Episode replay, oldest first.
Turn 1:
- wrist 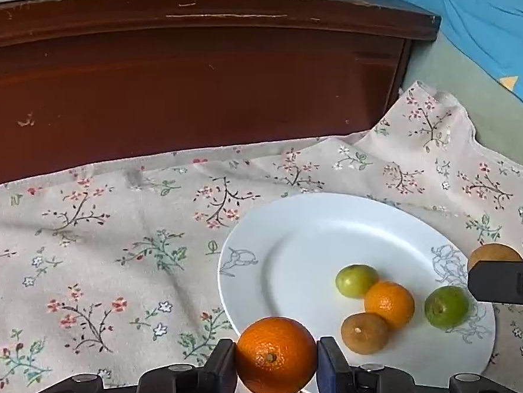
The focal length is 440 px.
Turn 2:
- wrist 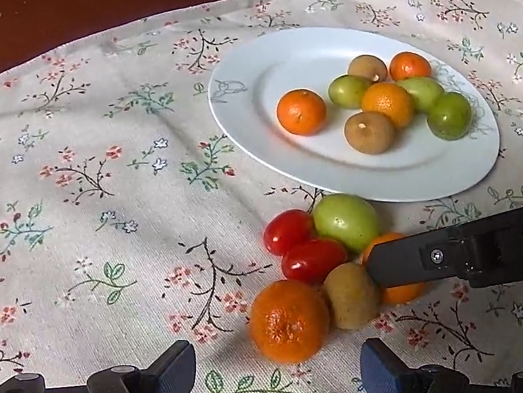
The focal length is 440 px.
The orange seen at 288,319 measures 3.3 cm across.
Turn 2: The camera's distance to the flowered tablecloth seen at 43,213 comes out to 22.1 cm.
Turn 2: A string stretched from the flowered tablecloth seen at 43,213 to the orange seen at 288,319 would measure 15.5 cm.
